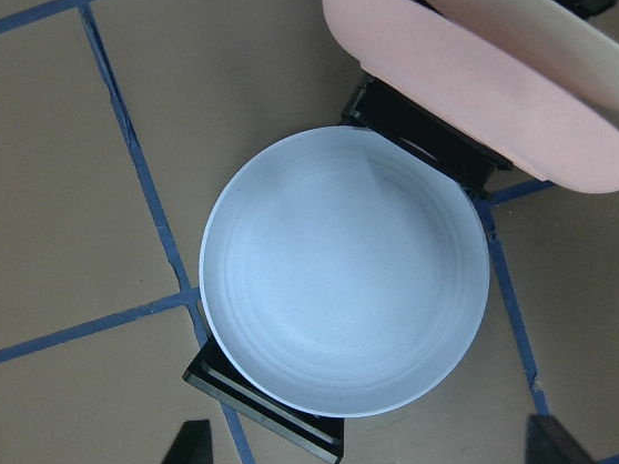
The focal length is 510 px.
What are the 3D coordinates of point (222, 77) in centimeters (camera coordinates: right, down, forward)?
(-6.6, -11.7, 39.4)

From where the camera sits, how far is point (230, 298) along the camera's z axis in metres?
0.366

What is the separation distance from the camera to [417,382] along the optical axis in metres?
0.354

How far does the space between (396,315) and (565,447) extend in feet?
0.856

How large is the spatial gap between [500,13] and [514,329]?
26.5 centimetres

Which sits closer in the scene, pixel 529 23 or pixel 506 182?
pixel 529 23

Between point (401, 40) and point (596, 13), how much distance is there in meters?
0.215

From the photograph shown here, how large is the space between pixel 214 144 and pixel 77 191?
11.3 centimetres

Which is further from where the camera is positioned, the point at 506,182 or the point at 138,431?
the point at 138,431

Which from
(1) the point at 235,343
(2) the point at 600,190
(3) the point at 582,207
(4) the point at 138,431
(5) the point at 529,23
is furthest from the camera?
(4) the point at 138,431

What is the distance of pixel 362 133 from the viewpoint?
0.355 metres

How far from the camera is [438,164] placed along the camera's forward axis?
337 mm

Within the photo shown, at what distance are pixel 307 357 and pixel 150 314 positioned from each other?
0.436 ft

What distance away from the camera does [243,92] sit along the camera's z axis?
395 millimetres

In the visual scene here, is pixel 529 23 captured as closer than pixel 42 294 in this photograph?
Yes

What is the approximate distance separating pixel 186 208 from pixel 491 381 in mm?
279

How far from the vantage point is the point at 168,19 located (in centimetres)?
39.1

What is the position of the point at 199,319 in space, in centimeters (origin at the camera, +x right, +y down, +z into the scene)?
(-8.8, 7.0, 41.2)

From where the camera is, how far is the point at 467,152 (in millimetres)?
339

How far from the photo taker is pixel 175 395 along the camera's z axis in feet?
1.367

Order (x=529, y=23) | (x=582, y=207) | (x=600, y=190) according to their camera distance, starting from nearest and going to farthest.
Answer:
(x=529, y=23) → (x=600, y=190) → (x=582, y=207)

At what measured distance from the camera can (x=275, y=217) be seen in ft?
1.244

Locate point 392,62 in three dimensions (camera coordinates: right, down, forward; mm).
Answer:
(37, -75, 231)
